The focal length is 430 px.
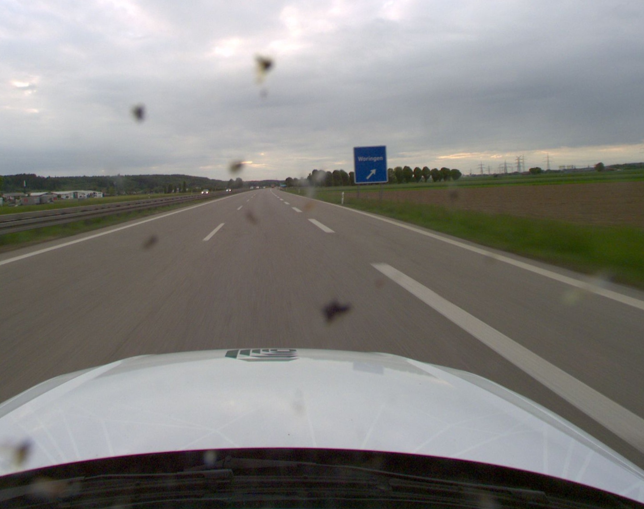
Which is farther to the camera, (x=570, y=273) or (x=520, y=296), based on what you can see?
(x=570, y=273)

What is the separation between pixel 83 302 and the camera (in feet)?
18.4

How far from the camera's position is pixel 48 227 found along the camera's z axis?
47.4 ft

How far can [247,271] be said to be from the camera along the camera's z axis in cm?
789

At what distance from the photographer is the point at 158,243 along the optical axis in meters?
11.7

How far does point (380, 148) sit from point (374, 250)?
28295 mm

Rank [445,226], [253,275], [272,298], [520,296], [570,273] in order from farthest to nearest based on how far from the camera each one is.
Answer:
[445,226] → [570,273] → [253,275] → [520,296] → [272,298]

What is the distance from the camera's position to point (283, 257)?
31.1ft

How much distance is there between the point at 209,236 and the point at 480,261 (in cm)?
788

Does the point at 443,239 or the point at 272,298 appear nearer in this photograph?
the point at 272,298

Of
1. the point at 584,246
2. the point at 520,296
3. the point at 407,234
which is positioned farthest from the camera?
the point at 407,234

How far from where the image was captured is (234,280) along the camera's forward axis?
720 centimetres

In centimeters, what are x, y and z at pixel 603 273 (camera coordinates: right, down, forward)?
(456, 23, 815)

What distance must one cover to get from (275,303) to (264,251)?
462cm

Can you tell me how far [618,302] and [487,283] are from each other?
5.03 ft

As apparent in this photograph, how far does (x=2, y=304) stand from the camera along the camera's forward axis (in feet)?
18.1

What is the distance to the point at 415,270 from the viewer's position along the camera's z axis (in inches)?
322

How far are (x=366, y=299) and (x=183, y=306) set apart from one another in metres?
2.43

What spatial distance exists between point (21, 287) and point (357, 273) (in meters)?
5.55

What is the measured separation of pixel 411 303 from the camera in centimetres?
603

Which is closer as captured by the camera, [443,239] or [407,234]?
[443,239]

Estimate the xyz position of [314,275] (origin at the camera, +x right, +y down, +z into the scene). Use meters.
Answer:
(-0.18, 0.33, 7.63)

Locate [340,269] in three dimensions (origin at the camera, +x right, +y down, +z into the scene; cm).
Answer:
(28, 23, 828)
